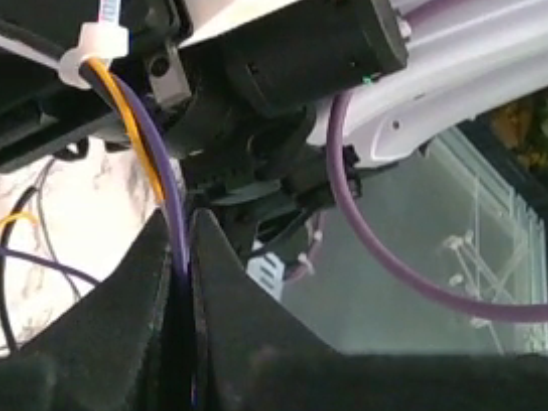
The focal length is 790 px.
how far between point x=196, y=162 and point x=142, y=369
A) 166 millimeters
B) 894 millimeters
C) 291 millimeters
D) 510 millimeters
C
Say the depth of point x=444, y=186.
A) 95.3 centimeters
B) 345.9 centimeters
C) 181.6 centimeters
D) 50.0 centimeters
A
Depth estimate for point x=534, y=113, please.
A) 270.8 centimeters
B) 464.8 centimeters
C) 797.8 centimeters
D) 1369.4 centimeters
A
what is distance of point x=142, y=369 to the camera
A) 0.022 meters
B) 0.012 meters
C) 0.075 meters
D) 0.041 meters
C
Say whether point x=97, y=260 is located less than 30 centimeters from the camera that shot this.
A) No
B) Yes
A
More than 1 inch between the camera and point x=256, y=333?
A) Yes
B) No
A
